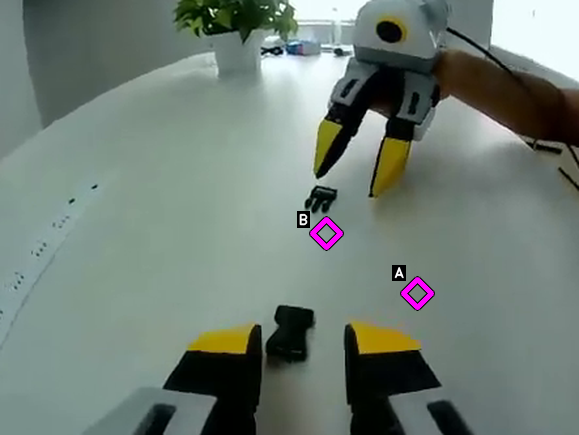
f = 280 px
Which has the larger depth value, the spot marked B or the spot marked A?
The spot marked B

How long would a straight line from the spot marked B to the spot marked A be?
About 7.7 centimetres

